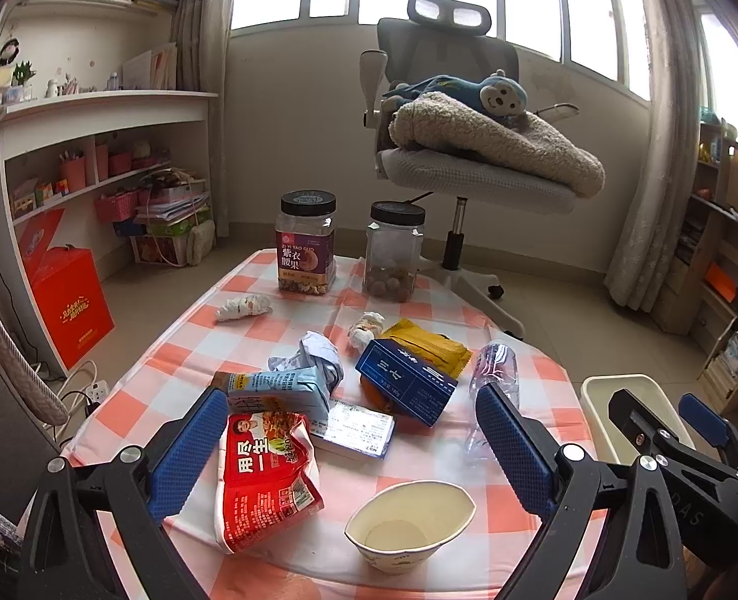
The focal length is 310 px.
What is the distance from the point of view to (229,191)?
1.32m

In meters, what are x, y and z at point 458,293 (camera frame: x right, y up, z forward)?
(0.276, 0.020, 0.923)

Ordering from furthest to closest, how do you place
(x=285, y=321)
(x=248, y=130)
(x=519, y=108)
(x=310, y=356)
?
(x=248, y=130)
(x=519, y=108)
(x=285, y=321)
(x=310, y=356)

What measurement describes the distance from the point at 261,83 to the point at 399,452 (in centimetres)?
144.9

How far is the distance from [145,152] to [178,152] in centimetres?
20.2

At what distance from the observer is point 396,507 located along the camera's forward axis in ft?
0.66

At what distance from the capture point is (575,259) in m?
1.33

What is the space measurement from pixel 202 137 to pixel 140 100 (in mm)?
480

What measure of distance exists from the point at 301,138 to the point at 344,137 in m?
0.19

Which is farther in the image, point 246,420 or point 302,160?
point 302,160

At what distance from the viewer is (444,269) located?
0.93 m

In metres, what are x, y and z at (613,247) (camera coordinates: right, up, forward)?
(1.316, 0.283, 1.254)

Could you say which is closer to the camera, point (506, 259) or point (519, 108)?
point (519, 108)

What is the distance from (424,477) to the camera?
10.47 inches

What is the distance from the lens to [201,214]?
46.83 inches

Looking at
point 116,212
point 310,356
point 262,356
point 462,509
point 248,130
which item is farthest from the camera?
point 248,130

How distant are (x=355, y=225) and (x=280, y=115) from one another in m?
0.62

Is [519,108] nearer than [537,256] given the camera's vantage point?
Yes

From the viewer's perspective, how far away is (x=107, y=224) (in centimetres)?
100.2

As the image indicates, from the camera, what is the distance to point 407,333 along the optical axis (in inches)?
17.37

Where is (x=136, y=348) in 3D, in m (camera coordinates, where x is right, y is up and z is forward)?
(-0.683, -0.143, 0.714)

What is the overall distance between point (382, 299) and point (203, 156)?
1189 millimetres

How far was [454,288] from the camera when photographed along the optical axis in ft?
3.03
